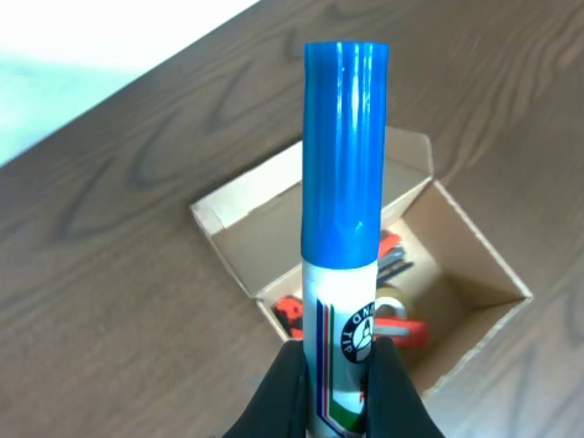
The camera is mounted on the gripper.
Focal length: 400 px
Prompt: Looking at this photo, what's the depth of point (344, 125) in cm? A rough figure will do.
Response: 7 centimetres

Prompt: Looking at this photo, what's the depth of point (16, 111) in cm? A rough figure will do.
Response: 41 centimetres

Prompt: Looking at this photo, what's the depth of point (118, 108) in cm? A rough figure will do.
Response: 48 centimetres

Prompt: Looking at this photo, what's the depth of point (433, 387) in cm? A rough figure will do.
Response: 29 centimetres

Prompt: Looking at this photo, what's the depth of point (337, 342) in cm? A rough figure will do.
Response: 8 centimetres

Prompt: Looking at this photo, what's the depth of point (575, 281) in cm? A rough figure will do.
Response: 43 centimetres

